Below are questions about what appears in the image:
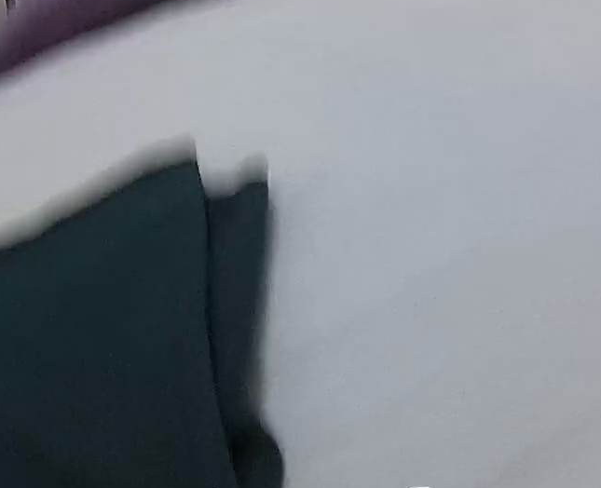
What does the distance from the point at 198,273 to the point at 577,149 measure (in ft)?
0.571

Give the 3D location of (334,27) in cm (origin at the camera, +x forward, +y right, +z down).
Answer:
(43.5, 2.5, -17.2)

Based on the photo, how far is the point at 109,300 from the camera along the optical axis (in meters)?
0.229

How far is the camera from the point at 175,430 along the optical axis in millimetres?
172

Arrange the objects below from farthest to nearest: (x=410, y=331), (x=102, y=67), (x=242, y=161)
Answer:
(x=102, y=67)
(x=242, y=161)
(x=410, y=331)

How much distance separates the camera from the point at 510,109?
277 millimetres

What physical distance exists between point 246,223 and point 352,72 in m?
0.151

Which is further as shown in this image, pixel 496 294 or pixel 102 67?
pixel 102 67

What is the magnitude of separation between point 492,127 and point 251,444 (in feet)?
0.619

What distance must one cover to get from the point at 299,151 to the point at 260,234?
0.222 feet

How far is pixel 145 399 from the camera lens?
0.184 m

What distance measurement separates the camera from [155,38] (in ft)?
1.875

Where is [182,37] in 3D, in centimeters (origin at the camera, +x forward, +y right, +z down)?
(54.0, -11.4, -20.7)

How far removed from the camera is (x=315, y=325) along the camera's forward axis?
205 millimetres

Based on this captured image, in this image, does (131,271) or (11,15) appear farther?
(11,15)

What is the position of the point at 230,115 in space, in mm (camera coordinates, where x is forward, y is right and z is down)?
(355, -43, -81)

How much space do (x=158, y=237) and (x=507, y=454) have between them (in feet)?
0.572

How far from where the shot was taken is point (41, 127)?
1.542 ft

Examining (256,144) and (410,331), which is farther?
(256,144)

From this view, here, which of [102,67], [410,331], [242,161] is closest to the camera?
[410,331]

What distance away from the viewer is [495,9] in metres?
0.393

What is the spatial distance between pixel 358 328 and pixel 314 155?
116mm

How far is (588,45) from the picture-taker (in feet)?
1.055
